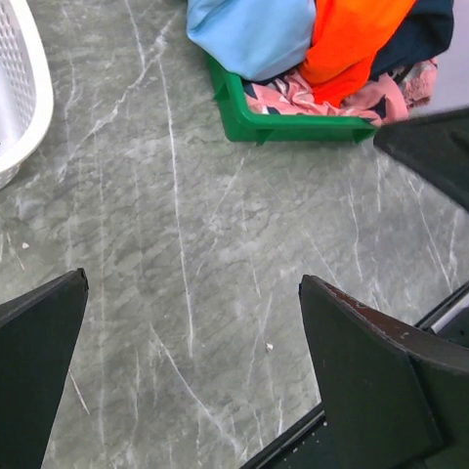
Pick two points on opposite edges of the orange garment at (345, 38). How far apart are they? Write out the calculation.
Actual size ~ 7.0 cm
Endpoints: (315, 20), (374, 56)
Size in pixels = sqrt((374 - 315)**2 + (56 - 20)**2) = 69 px
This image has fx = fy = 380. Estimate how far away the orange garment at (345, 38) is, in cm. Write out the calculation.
Distance from the camera = focal length * actual size / size in pixels = 380 * 7.0 / 69 = 38.6 cm
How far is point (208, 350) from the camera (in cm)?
35.4
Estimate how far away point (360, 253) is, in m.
0.458
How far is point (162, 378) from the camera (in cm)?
33.2
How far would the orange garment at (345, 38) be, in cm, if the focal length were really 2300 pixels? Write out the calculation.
Distance from the camera = focal length * actual size / size in pixels = 2300 * 7.0 / 69 = 233.3 cm
